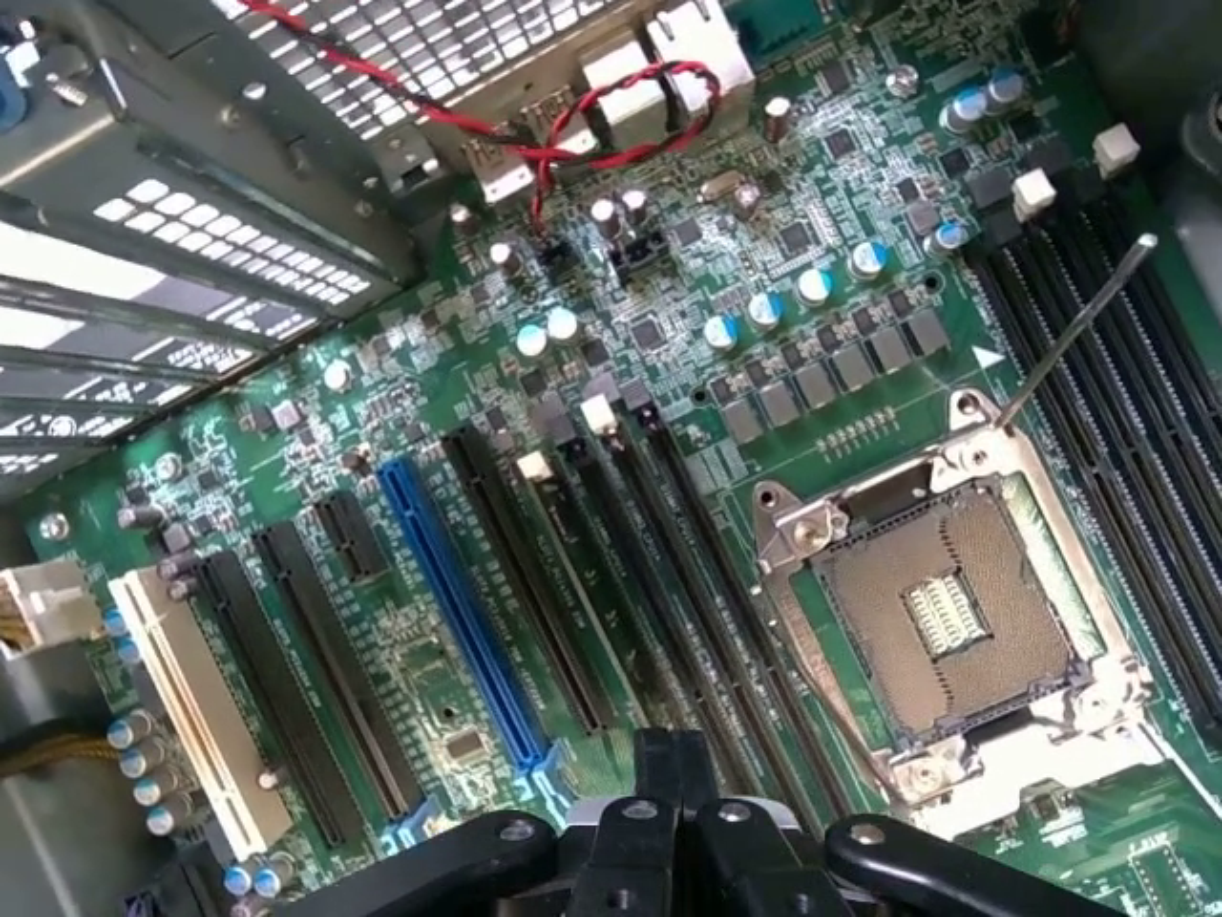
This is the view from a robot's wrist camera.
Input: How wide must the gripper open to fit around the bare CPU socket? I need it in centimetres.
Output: 5.0
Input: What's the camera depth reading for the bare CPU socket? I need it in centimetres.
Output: 19.7
